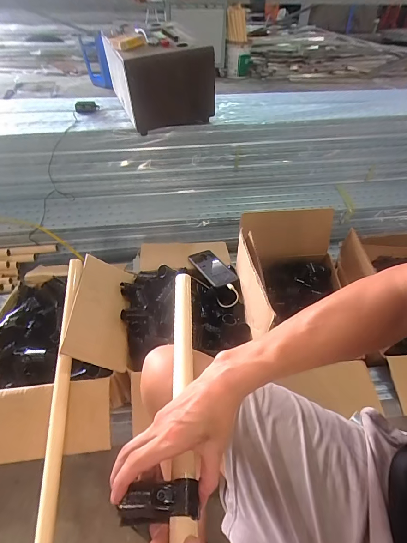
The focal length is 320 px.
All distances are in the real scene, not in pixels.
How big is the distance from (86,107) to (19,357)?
865 mm

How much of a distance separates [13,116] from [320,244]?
110.5 centimetres

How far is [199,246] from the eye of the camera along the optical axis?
94.5 centimetres

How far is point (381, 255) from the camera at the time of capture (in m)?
0.983

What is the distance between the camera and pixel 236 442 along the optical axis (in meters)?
0.401

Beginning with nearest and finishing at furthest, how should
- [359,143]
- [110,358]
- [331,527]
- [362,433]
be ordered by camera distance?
[331,527] → [362,433] → [110,358] → [359,143]

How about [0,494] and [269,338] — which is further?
[0,494]

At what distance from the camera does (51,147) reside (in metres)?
1.038

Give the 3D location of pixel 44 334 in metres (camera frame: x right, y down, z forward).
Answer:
(-0.375, 0.148, 0.757)

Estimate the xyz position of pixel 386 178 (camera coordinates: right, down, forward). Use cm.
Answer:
(75.5, -38.1, 131.8)

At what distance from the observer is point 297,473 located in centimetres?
37.2

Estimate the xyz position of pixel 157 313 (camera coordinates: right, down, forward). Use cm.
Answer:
(-10.9, 10.0, 75.6)

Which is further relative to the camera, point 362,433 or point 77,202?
point 77,202

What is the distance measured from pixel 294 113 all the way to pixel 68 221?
2.899 ft

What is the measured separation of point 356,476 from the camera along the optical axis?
0.358 m

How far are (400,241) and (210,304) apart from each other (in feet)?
1.990

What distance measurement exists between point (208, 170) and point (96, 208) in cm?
42.6

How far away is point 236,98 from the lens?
1.230 m

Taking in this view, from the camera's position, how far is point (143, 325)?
0.742 m

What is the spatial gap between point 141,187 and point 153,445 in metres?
0.999

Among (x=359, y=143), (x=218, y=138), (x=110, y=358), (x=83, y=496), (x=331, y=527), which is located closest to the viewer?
(x=331, y=527)

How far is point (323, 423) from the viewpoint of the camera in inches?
15.79

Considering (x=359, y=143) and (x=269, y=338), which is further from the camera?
(x=359, y=143)
